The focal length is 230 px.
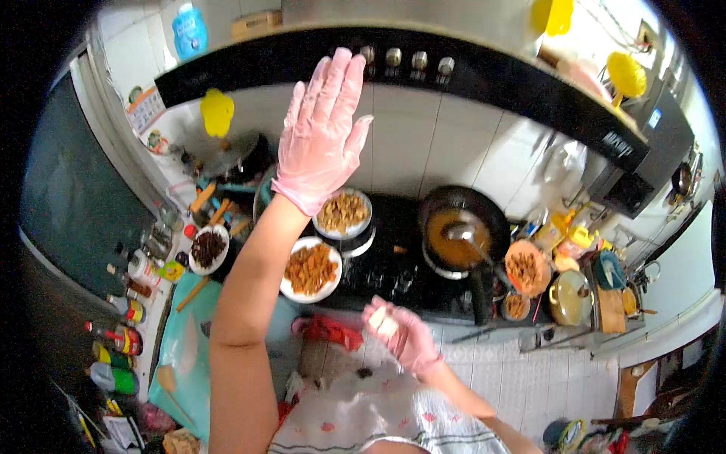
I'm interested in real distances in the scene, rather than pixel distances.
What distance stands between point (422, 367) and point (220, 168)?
32.87 inches

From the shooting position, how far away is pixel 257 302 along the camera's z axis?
0.24m

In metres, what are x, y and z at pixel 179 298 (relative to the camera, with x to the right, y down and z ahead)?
(-0.824, 0.263, 0.685)

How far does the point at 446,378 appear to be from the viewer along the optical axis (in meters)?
0.35

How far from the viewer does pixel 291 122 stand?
220 mm

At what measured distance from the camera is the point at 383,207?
34.04 inches

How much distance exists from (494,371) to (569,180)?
1.34 meters

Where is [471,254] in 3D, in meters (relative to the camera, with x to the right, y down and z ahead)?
(0.326, 0.065, 0.752)

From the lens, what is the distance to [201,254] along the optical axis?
760mm

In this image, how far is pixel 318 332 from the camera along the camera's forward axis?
1.10 metres

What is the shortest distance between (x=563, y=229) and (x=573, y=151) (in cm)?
40.9

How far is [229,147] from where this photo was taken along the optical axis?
0.65 m

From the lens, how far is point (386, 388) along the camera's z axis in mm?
349

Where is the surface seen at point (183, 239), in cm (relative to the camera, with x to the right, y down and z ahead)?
(-84.9, 1.4, 76.1)

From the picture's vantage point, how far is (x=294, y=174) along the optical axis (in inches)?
9.00

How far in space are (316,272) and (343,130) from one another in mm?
566
